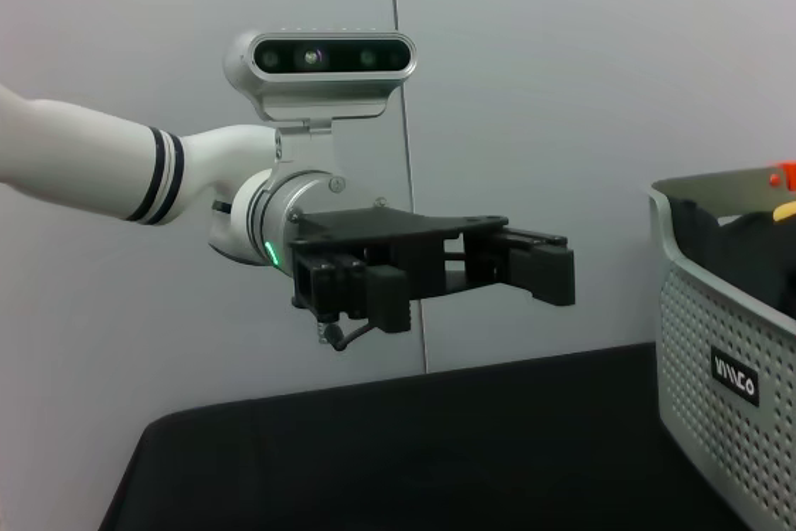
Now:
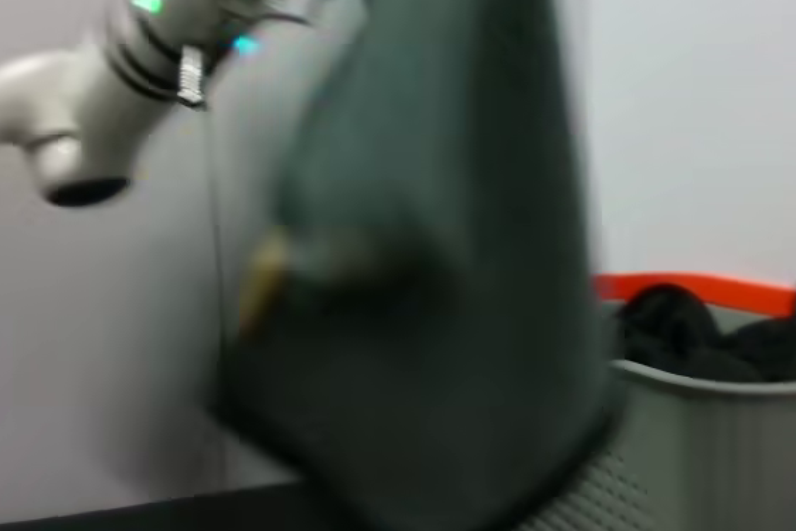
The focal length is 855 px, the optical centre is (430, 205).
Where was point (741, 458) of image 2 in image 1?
out of view
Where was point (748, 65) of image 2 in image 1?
out of view
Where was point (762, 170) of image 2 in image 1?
out of view
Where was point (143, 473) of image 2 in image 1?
[355, 356]
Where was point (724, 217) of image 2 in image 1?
out of view
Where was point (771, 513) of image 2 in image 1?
out of view
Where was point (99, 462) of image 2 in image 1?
[315, 345]
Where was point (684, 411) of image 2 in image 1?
out of view
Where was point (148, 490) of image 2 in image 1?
[360, 371]
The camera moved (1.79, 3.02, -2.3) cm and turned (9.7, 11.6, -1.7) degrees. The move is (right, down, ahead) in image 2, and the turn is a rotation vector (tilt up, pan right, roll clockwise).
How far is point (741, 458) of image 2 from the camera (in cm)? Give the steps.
In image 1: out of view, so can't triangulate
Estimated depth ≈ 37.7 cm
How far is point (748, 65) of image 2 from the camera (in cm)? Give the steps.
In image 1: out of view, so can't triangulate
Estimated depth ≈ 70.4 cm
